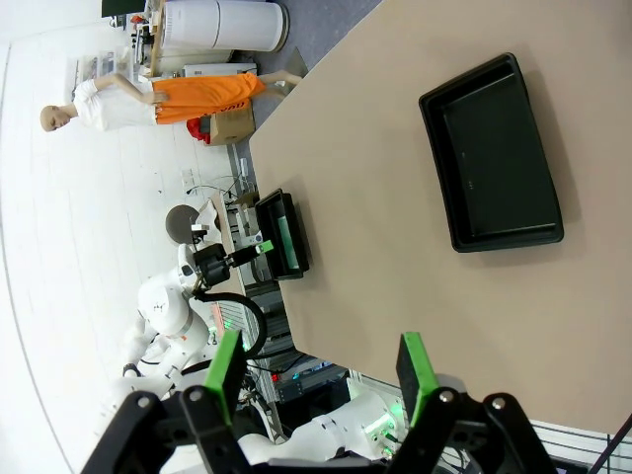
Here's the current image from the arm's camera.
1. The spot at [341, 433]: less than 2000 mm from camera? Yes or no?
Yes.
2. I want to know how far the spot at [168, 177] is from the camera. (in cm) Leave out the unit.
324.9
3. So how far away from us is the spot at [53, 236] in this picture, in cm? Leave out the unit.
257.1
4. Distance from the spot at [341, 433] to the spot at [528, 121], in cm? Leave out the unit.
77.5
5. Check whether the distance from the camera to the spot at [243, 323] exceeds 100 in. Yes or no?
No.
